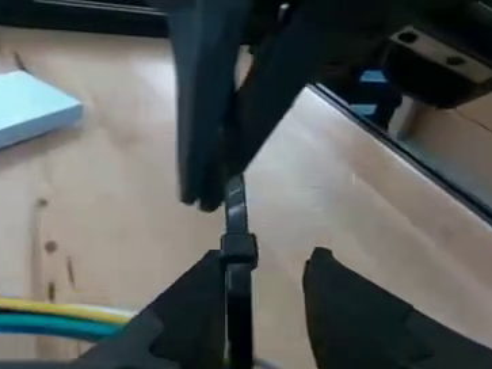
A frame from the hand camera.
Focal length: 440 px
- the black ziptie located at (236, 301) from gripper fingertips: 2 centimeters.
